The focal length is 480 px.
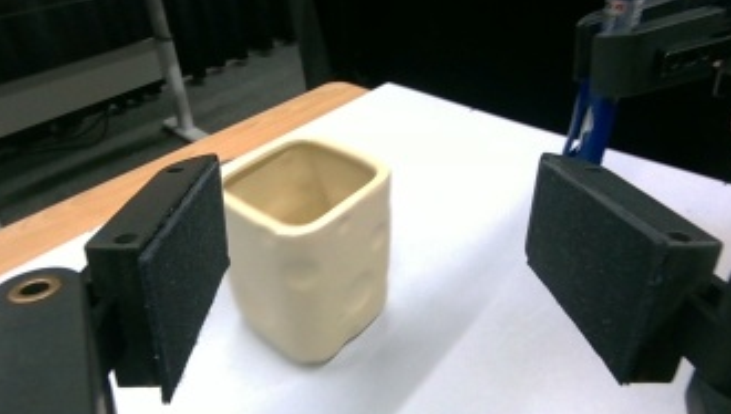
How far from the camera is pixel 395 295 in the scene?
33.4 centimetres

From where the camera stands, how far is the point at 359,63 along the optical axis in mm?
1493

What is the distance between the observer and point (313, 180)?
1.020 feet

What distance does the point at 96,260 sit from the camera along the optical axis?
0.071 meters

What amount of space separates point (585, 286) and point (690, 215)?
37.0cm

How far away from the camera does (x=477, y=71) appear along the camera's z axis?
1.167 meters

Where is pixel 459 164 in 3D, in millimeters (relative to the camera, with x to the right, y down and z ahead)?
(90, -41, 468)

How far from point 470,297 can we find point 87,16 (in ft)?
6.661

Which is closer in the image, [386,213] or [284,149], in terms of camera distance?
[386,213]

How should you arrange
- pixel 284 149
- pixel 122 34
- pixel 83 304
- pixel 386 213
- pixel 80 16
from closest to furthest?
pixel 83 304
pixel 386 213
pixel 284 149
pixel 80 16
pixel 122 34

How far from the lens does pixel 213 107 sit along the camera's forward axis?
2.054 metres

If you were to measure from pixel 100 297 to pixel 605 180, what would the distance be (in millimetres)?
93

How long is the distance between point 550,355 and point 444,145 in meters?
0.258

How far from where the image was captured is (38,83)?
146.4cm

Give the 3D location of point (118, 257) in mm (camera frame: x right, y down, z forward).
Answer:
(-37, 8, 71)

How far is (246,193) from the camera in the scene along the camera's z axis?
11.23 inches

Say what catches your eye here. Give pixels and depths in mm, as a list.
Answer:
- cup (313, 244): 228 mm

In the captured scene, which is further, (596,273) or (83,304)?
(596,273)
